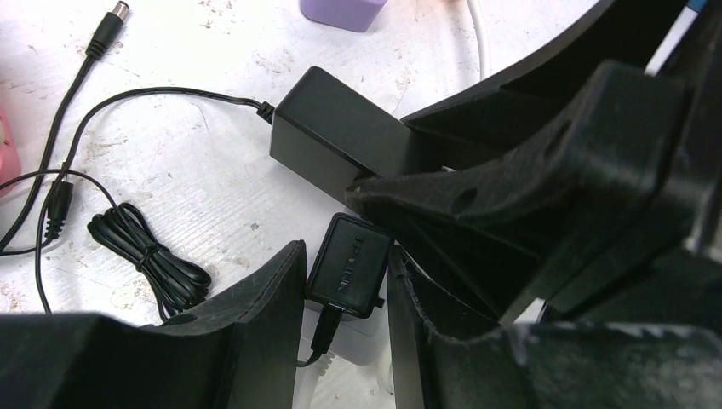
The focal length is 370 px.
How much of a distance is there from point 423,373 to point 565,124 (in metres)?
0.046

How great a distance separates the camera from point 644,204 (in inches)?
1.89

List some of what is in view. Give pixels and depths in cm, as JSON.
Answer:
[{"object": "small black plug", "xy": [351, 256], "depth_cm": 13.7}]

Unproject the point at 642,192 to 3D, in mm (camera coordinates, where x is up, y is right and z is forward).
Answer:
(2, 37, 48)

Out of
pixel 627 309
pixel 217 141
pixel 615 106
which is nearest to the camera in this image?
pixel 615 106

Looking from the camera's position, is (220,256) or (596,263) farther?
(220,256)

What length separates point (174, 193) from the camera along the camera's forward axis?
0.195 meters

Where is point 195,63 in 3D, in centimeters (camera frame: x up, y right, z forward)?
(8.4, -9.4, 21.1)

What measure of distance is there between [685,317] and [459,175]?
0.055 metres

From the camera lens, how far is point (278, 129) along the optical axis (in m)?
0.156

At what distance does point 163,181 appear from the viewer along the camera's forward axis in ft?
0.636

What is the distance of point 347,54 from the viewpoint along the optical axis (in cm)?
24.5

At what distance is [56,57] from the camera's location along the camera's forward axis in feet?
0.616

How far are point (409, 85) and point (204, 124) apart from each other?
0.138 meters

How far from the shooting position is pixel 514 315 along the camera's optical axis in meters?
0.104

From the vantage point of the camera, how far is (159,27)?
20.8cm

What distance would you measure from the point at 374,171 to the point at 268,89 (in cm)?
11.1

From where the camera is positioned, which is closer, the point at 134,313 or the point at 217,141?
the point at 134,313
